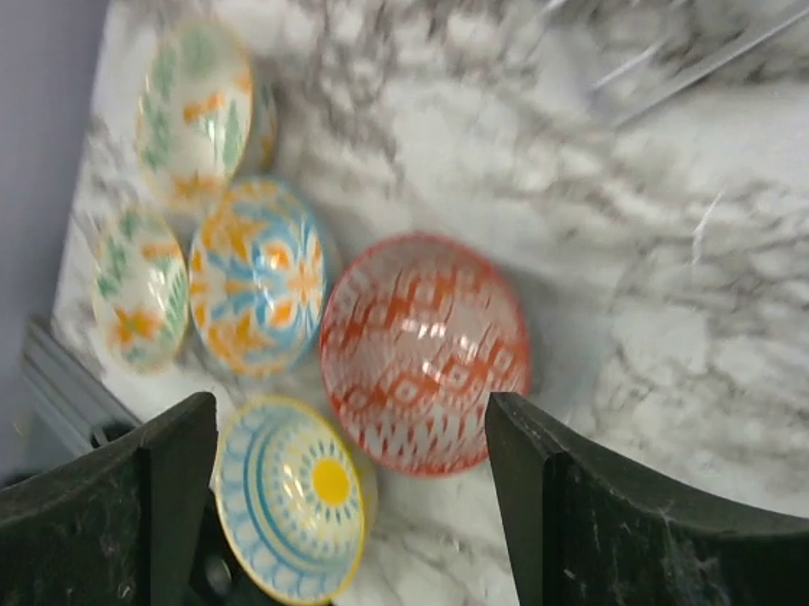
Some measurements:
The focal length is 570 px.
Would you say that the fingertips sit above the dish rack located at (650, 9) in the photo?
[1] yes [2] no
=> [2] no
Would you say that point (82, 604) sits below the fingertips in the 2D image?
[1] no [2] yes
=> [2] yes
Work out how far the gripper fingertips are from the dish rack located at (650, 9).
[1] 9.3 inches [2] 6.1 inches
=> [1] 9.3 inches
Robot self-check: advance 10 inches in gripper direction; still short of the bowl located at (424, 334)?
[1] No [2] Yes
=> [1] No
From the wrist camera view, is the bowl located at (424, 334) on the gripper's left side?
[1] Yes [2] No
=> [2] No
